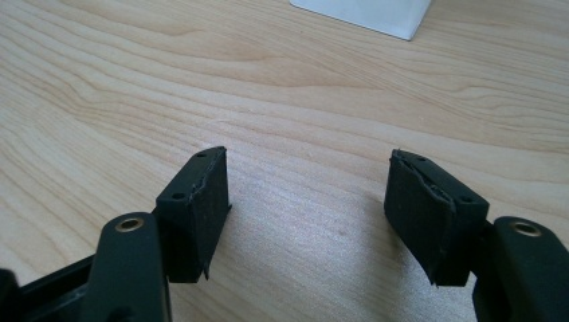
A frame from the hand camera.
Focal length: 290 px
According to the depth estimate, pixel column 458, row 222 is 6.4 cm from the camera.
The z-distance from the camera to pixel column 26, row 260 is 9.4 cm.
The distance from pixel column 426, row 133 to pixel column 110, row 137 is 13.7 cm.
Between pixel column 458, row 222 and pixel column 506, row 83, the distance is 12.4 cm.
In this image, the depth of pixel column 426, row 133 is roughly 12.8 cm.
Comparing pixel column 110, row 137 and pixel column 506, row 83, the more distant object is pixel column 506, row 83.
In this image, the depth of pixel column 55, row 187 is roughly 11.0 cm.
